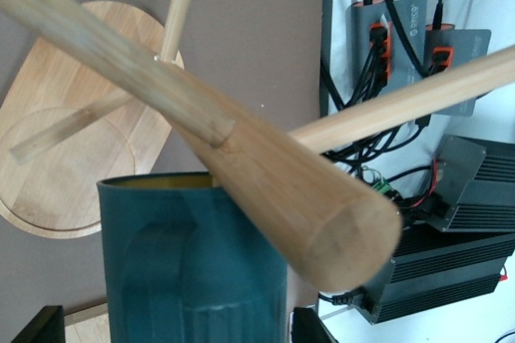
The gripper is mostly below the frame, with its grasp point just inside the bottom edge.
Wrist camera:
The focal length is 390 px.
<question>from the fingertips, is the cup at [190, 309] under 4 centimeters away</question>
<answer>Nope.</answer>
